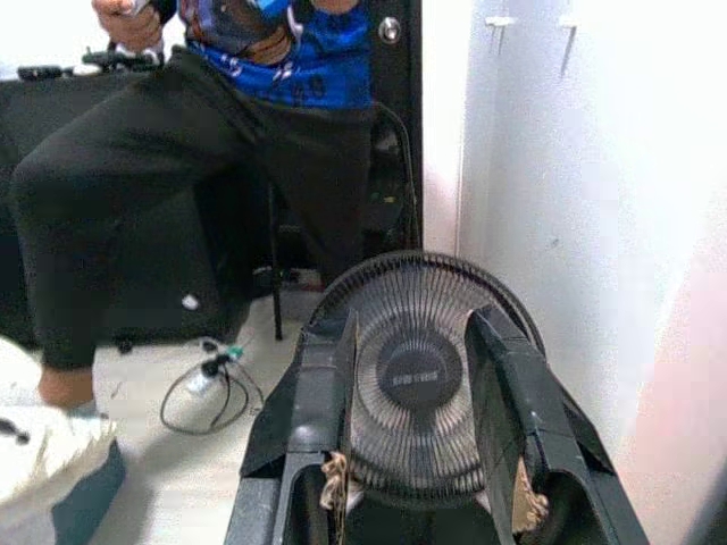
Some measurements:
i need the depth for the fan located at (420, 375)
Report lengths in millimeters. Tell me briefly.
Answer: 611 mm, roughly.
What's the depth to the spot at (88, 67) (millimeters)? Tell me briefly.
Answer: Estimated at 1118 mm.
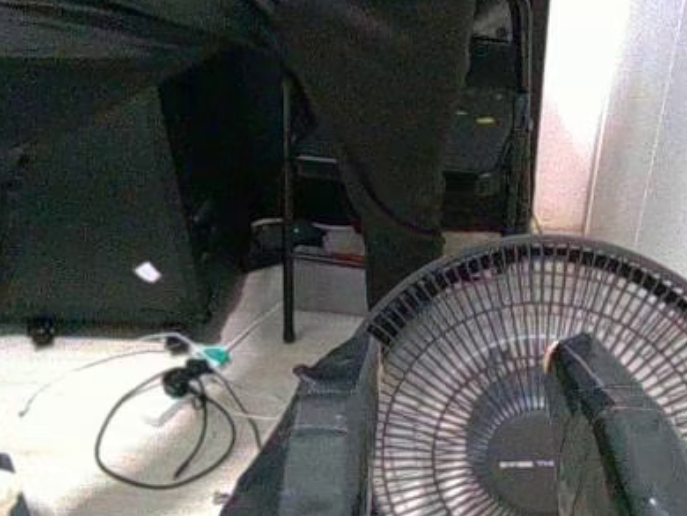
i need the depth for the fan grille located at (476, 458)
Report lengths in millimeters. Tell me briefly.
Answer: 545 mm, roughly.
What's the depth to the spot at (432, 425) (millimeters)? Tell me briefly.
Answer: Estimated at 562 mm.
